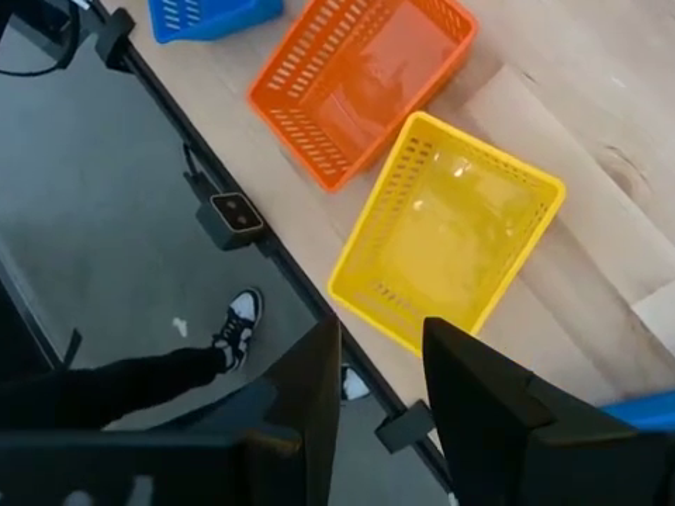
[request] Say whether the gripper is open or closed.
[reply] The gripper is open, with a gap between its two fingers.
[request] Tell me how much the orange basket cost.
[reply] I can't tell what the orange basket cost from a photo.
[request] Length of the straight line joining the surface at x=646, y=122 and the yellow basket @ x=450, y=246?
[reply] about 0.156 m
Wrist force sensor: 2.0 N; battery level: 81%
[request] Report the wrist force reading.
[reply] 2.0 N
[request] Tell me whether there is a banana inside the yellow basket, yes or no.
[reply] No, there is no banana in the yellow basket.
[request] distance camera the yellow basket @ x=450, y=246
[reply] about 0.368 m
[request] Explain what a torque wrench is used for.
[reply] A torque wrench is used to tighten a bolt or nut to a specific torque.
